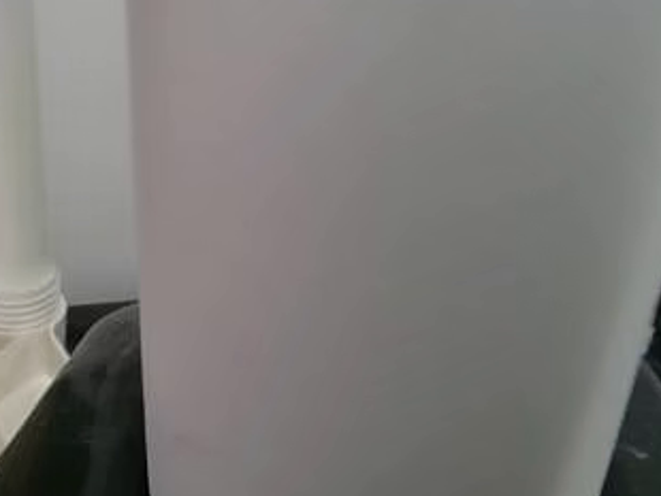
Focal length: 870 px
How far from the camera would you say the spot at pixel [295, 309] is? approx. 0.05 m
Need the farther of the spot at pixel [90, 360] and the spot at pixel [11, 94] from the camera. the spot at pixel [11, 94]
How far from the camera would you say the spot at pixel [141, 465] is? approx. 0.06 m
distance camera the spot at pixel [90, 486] approx. 0.06 m
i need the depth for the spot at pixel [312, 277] approx. 0.05 m
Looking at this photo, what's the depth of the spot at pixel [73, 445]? approx. 0.06 m
